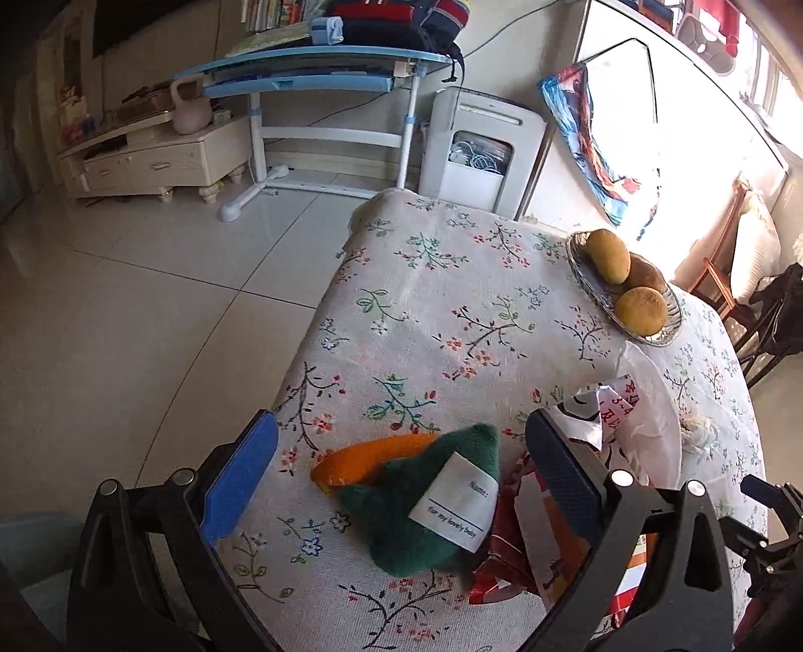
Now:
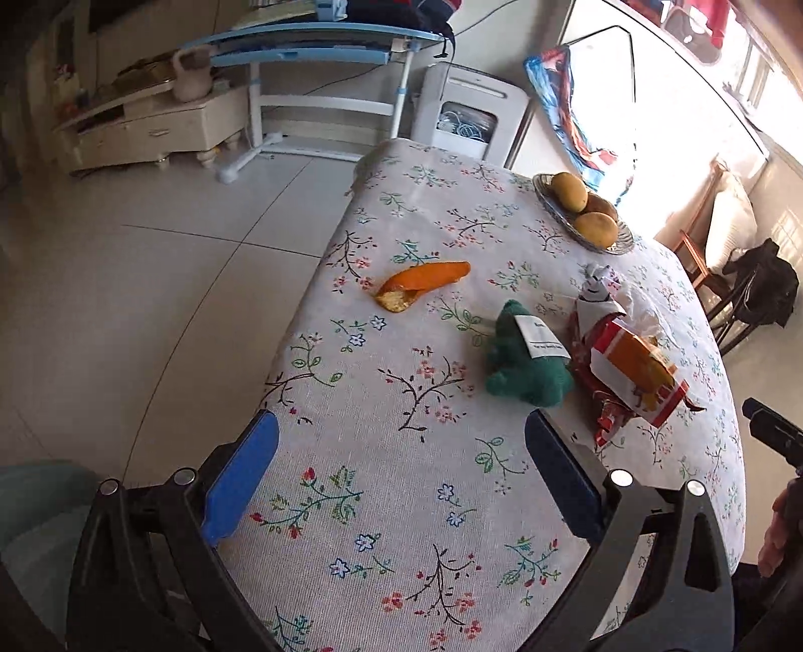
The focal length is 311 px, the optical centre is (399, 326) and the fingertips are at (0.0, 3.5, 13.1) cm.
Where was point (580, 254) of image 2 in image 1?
[622, 354]
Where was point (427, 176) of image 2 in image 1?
[428, 251]
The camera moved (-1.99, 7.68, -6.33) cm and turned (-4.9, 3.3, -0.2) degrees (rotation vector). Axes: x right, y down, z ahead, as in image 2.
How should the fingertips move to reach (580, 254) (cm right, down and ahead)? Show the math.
Same point in image 1: (622, 354)
Lens distortion: too large to triangulate
Estimated depth ≈ 27.4 cm
Right of the camera ≈ 18.6 cm
Down from the camera ≈ -7.4 cm
From the fingertips = (right, down, depth) - fingertips = (18.6, -7.4, 27.4) - (0.0, 3.5, 13.1) = (18.6, -10.9, 14.3) cm
Between the fingers? no
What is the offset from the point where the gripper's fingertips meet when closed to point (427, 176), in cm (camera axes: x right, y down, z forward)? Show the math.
Same point in image 1: (428, 251)
Lens distortion: too large to triangulate
Estimated depth ≈ 29.1 cm
Right of the camera ≈ 2.9 cm
Down from the camera ≈ -15.4 cm
From the fingertips = (right, down, depth) - fingertips = (2.9, -15.4, 29.1) - (0.0, 3.5, 13.1) = (2.9, -18.9, 16.0) cm
Between the fingers? no
